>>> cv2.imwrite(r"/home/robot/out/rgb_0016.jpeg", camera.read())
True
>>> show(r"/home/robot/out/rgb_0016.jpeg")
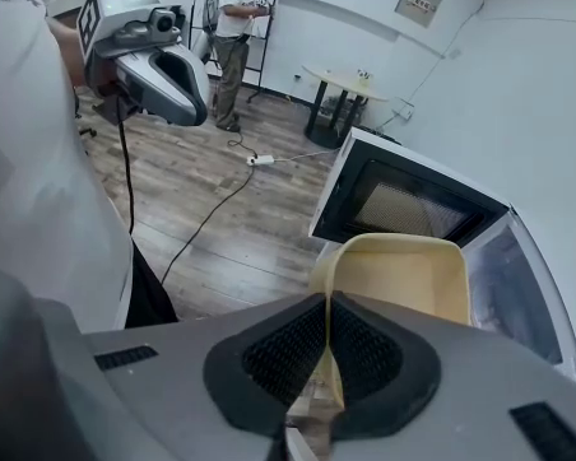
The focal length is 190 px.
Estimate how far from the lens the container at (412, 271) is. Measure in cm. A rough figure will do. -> That's 15 cm.
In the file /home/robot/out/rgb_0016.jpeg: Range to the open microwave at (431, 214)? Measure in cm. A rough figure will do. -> Close to 29 cm.
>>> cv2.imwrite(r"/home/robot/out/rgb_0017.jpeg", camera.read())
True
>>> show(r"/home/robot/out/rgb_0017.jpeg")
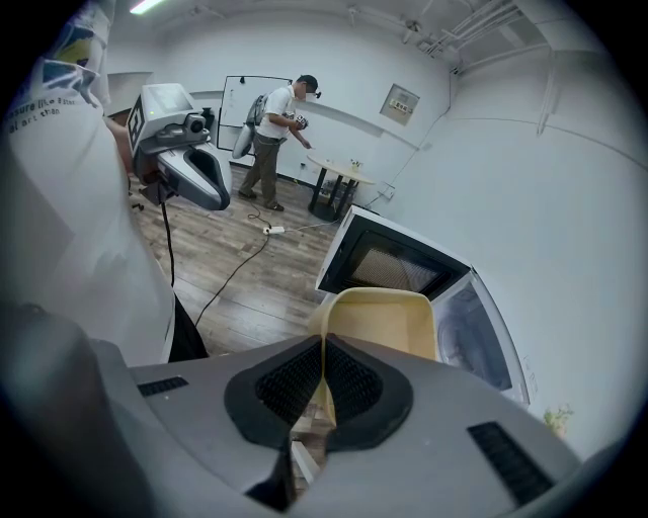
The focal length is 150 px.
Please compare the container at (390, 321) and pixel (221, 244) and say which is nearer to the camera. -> Going with the container at (390, 321).
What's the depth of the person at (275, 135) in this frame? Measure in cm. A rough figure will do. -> Depth: 127 cm.
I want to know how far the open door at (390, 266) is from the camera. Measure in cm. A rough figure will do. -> 34 cm, roughly.
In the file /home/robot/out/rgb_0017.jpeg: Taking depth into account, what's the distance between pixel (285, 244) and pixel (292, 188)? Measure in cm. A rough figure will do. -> Just about 147 cm.
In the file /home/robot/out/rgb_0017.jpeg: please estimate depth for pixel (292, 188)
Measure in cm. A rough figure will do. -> Close to 252 cm.
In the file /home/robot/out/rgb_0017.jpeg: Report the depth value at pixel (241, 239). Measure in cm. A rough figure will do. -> 139 cm or so.
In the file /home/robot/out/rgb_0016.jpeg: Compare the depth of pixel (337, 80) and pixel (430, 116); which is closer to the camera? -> That would be pixel (337, 80).
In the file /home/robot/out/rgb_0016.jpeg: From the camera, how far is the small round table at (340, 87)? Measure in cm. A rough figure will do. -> About 128 cm from the camera.
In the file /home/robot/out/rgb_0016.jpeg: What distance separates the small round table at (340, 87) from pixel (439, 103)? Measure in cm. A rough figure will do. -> The distance is about 132 cm.
